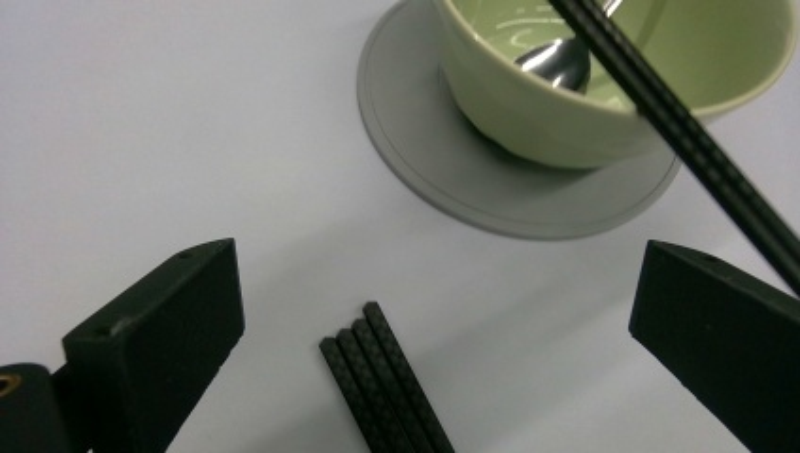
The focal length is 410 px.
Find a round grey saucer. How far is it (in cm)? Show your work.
Pixel: (525, 201)
Endpoints: (360, 58), (621, 221)
Size in the image = √((621 − 360)² + (221 − 58)²) = 308 px
Real size ≈ 14.1 cm
Depth = focal length × real size ÷ size in the image = 410 × 14.1 ÷ 308 = 18.8 cm
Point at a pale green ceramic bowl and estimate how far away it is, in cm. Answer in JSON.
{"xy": [716, 44], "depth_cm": 15.9}
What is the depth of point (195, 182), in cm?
17.3
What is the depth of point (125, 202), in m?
0.168
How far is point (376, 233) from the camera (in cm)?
16.9
